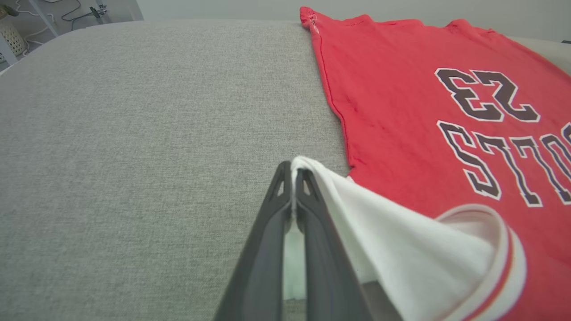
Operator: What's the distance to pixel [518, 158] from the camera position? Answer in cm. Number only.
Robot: 16.9
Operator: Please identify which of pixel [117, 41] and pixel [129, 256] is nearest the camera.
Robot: pixel [129, 256]
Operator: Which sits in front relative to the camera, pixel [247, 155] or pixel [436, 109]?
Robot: pixel [247, 155]
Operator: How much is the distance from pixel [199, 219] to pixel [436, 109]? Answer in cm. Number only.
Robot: 21.8
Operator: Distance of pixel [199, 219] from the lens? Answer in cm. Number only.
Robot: 13.3
